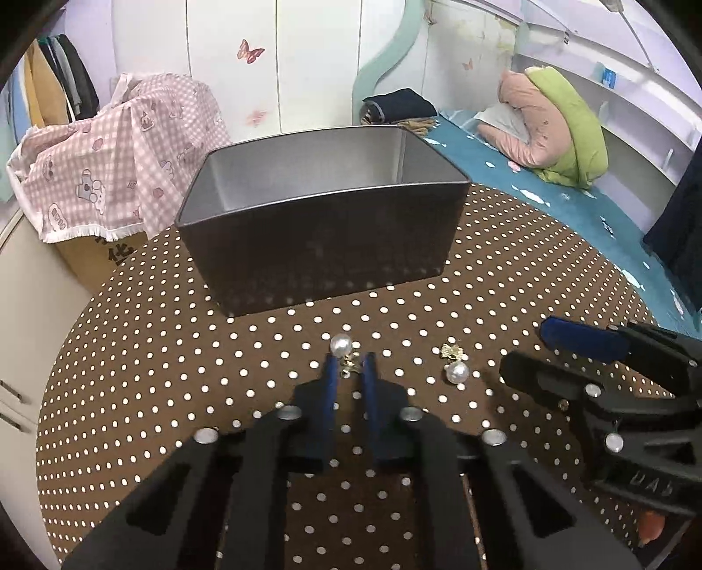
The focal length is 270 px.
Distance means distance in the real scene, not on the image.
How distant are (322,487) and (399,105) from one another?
132.9cm

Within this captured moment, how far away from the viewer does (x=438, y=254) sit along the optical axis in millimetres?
152

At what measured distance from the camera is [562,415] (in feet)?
0.35

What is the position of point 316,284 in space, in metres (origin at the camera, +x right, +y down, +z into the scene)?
(-0.019, -0.005, 0.146)

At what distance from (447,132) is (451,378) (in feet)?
4.67

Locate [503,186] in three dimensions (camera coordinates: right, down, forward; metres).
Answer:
(0.559, -0.395, 0.830)

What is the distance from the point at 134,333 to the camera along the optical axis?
0.14m

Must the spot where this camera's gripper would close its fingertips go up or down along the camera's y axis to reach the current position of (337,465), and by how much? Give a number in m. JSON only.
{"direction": "down", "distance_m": 0.039}

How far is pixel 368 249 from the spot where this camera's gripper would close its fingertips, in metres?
0.06

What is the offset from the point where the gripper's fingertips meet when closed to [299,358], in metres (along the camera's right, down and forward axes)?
(-0.026, -0.002, 0.002)

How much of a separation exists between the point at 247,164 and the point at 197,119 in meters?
0.83

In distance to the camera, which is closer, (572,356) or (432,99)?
(572,356)

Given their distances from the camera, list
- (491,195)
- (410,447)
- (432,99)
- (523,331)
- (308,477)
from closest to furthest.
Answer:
(410,447) → (308,477) → (523,331) → (491,195) → (432,99)

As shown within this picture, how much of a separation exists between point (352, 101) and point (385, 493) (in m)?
1.49

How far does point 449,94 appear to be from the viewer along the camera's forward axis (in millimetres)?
1222

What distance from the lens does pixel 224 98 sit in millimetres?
897

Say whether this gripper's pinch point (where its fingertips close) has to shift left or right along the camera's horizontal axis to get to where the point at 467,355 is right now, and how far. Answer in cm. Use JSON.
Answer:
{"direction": "right", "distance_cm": 6.2}

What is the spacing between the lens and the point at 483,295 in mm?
158

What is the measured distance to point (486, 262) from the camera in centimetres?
17.7

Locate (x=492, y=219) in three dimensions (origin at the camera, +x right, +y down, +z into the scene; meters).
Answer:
(0.124, -0.065, 0.210)

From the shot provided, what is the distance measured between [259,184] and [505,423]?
215 mm

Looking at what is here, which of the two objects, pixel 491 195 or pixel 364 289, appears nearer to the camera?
pixel 364 289

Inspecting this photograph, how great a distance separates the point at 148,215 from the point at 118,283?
16.46 inches

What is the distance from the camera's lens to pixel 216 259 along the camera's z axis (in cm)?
11.3

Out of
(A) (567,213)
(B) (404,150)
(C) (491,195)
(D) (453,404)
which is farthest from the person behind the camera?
(A) (567,213)

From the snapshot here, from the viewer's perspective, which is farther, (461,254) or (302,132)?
(461,254)

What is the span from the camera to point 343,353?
0.13 meters
